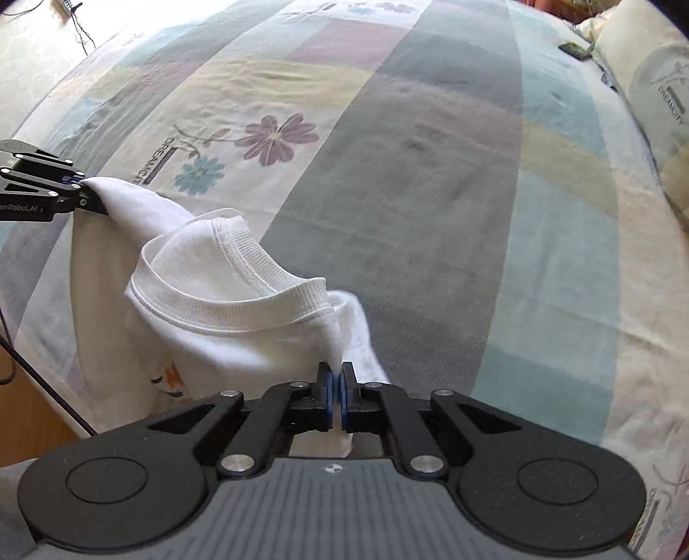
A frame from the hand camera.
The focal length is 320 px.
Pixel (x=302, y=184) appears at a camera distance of 0.337 m.
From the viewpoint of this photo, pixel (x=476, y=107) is 0.375 m away.
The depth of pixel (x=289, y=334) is 0.134 m.
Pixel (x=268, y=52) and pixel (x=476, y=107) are 0.382 m apart.
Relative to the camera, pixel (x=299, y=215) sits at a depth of 0.322 m.
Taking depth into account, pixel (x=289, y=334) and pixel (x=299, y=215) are 0.213 m apart.
